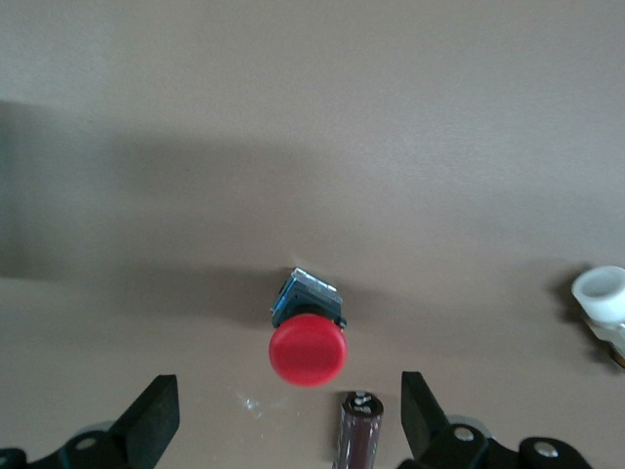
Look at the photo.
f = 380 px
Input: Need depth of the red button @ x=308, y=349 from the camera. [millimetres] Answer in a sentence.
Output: The camera's distance to the red button @ x=308, y=349 comes out to 188 mm.
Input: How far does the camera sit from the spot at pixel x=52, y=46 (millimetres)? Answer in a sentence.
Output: The depth of the spot at pixel x=52, y=46 is 218 mm.
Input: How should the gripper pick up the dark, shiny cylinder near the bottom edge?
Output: Close the jaws gently on its two long sides so it doesn't roll or slip away.
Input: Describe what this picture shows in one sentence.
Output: A two-fingered black gripper is over a plain beige-grey surface holding a part with a round red cap, a dark shiny cylinder and a white piece at the right edge.
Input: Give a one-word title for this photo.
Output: Workspace
